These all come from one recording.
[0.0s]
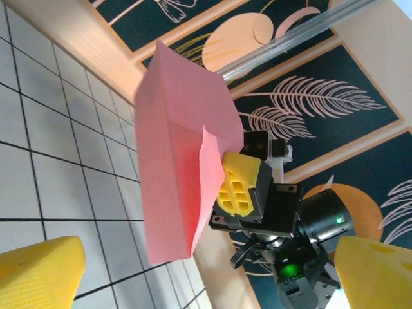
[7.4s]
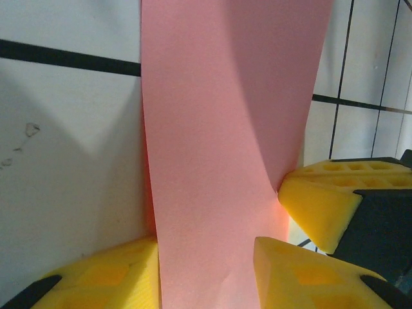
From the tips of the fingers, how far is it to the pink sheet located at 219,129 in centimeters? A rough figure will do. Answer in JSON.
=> {"answer_cm": 5}
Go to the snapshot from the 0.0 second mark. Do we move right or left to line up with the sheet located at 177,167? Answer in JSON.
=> {"answer": "left"}
